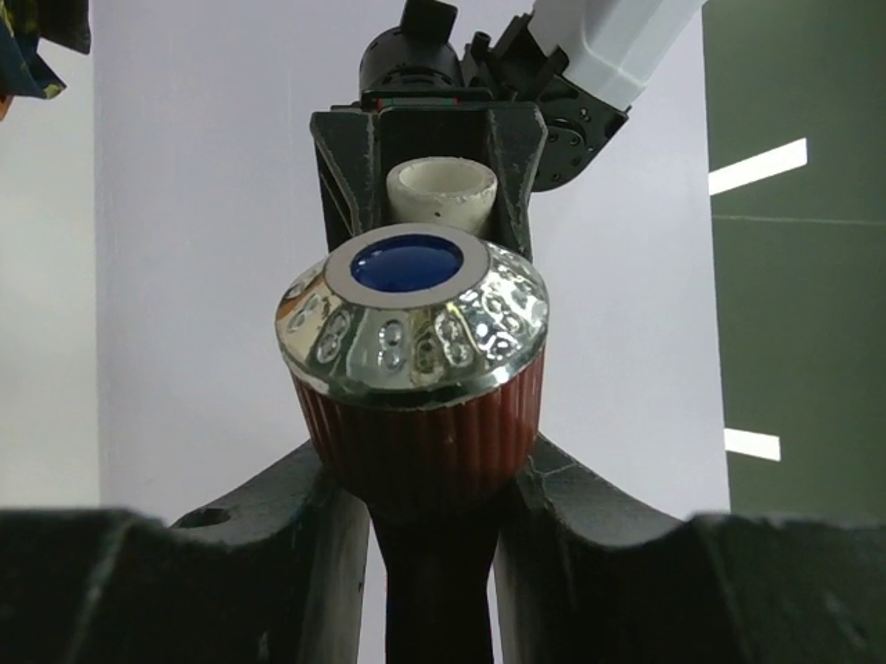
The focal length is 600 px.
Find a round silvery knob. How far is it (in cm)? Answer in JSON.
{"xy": [410, 321], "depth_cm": 7.6}
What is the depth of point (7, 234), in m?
0.457
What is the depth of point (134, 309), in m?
0.747
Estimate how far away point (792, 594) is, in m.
0.032
